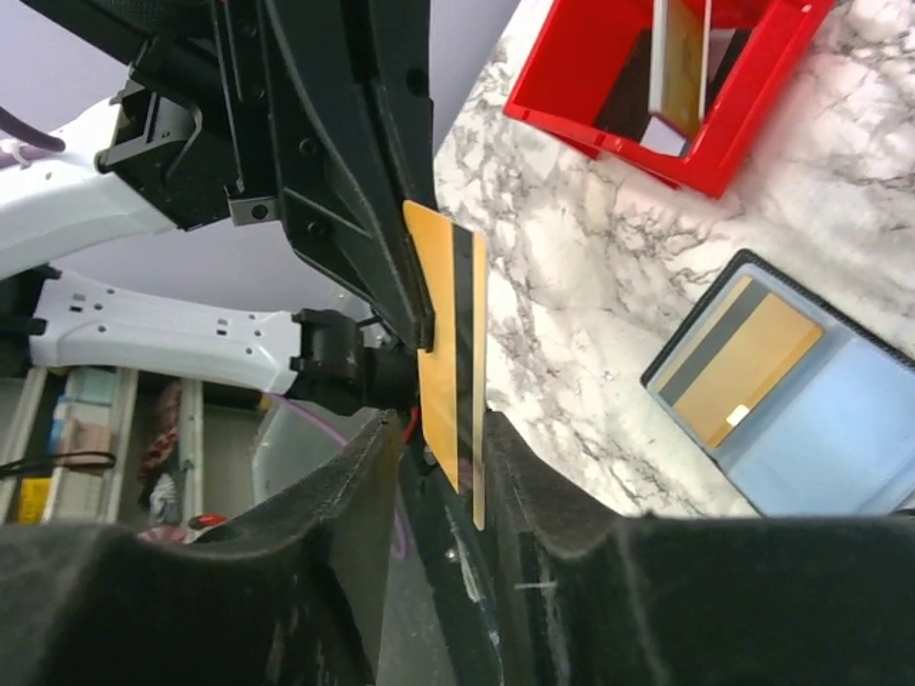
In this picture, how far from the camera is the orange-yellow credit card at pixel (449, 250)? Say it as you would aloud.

Fifteen centimetres.

